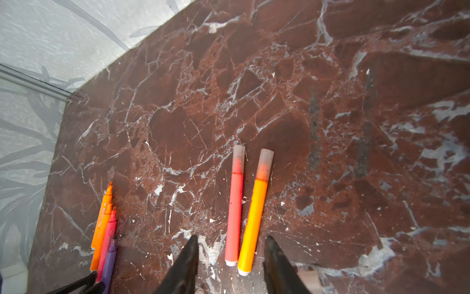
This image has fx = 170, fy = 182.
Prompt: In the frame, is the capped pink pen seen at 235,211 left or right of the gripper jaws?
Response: Right

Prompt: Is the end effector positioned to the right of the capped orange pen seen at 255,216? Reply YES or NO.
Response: NO

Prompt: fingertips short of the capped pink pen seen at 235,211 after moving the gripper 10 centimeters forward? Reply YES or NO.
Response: NO

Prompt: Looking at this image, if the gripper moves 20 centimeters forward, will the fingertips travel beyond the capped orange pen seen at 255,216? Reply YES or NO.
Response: YES

